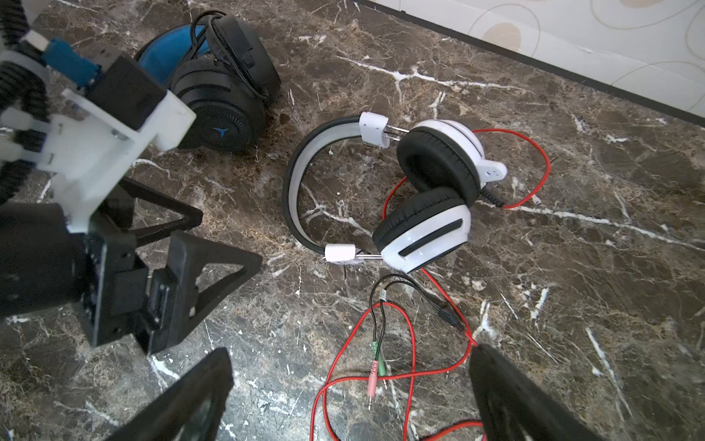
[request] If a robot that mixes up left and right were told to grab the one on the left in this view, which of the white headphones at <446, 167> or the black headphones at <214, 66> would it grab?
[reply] The white headphones.
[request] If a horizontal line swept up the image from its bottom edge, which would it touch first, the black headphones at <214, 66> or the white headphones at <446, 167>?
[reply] The white headphones.
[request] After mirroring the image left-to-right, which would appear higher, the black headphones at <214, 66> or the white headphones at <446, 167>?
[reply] The black headphones.
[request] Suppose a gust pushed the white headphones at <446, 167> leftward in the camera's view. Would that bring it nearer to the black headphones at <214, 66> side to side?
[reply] Yes.
